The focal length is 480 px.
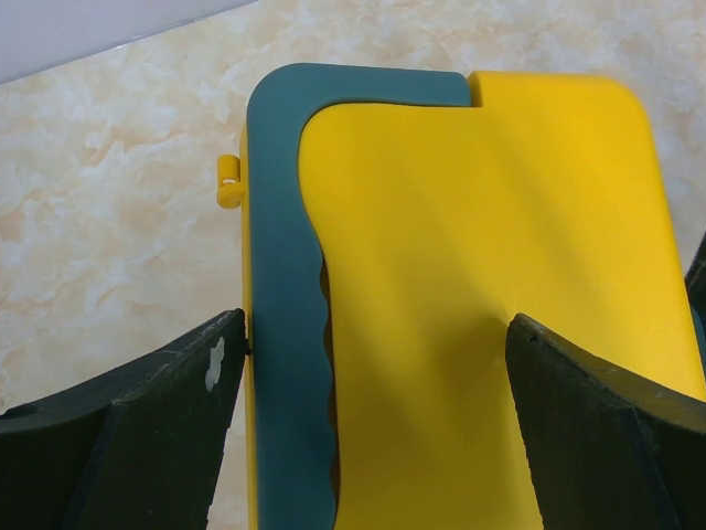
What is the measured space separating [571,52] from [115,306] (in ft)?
1.223

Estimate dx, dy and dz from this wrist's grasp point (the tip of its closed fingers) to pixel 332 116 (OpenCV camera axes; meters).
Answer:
(-0.012, -0.067, 0.004)

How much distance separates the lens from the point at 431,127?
0.156m

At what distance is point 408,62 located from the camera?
1.128 feet

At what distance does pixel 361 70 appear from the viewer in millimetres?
162

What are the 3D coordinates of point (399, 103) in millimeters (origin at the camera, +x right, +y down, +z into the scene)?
(16, -54, 159)

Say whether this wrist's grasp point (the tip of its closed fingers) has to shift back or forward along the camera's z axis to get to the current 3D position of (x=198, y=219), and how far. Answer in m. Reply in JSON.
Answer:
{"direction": "forward", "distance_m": 0.153}

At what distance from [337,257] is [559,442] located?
0.077m

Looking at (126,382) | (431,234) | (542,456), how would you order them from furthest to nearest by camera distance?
(431,234)
(542,456)
(126,382)

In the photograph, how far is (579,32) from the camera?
1.207 feet

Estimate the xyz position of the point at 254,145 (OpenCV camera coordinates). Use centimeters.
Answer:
(-3.0, -3.7, 14.9)

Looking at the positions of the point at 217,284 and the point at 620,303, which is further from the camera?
the point at 217,284

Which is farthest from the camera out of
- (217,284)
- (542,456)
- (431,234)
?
(217,284)

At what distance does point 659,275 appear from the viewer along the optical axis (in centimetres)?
15.7

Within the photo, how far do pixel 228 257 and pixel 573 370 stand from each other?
0.238 meters

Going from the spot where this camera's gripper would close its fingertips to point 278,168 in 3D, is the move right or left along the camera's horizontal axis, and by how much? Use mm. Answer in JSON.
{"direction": "left", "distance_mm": 29}

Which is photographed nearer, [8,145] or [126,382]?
[126,382]

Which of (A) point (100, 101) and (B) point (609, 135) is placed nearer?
(B) point (609, 135)

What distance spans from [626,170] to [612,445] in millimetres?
117

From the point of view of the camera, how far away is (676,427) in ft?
0.209

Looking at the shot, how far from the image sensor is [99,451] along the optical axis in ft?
0.241

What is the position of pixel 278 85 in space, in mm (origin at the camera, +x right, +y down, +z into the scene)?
(-24, -58, 155)

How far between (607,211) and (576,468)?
97 millimetres

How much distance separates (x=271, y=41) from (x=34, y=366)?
25.4 cm

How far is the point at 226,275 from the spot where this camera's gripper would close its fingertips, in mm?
170

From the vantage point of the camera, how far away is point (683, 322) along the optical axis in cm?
15.6

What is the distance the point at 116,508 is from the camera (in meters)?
0.078
